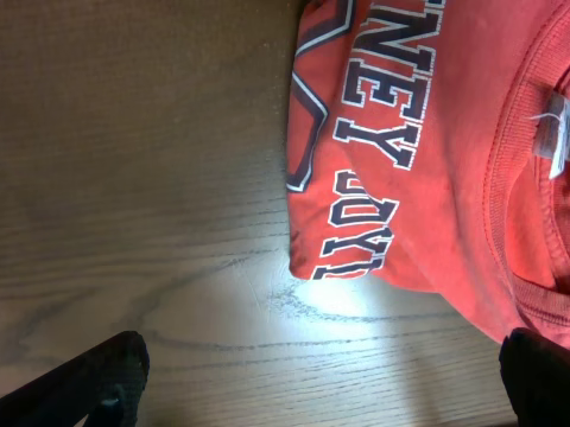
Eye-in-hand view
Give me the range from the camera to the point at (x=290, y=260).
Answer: roughly 0.268 m
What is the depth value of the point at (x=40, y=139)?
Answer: roughly 0.252 m
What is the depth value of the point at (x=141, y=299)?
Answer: roughly 0.284 m
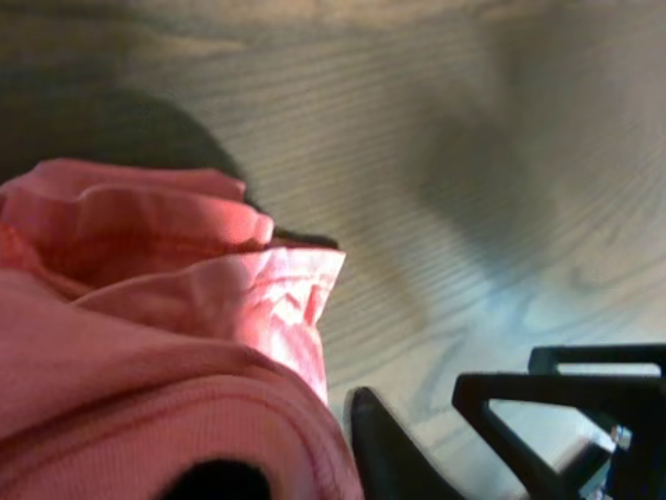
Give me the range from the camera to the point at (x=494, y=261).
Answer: roughly 0.289 m
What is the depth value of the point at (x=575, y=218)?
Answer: roughly 0.336 m
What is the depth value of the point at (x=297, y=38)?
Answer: roughly 0.180 m
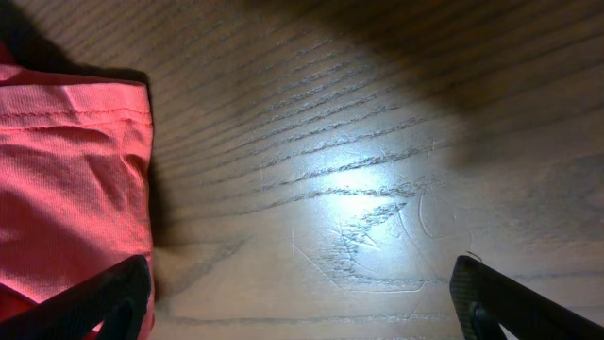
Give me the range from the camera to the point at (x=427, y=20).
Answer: roughly 0.100 m
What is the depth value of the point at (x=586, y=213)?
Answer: roughly 0.115 m
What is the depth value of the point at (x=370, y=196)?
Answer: roughly 0.134 m
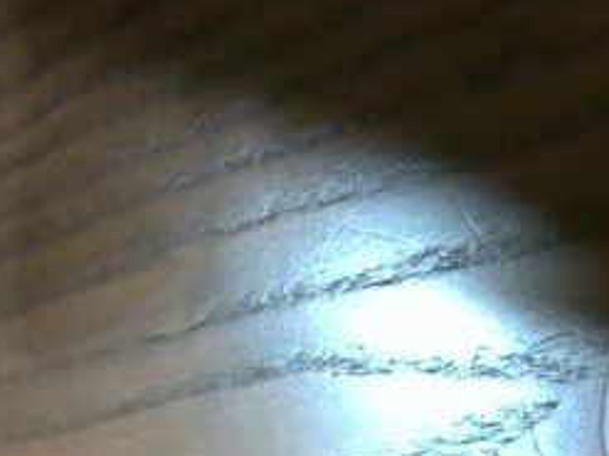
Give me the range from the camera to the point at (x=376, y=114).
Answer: roughly 0.091 m
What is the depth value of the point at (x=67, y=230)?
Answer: roughly 0.106 m
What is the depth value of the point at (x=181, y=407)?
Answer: roughly 0.113 m
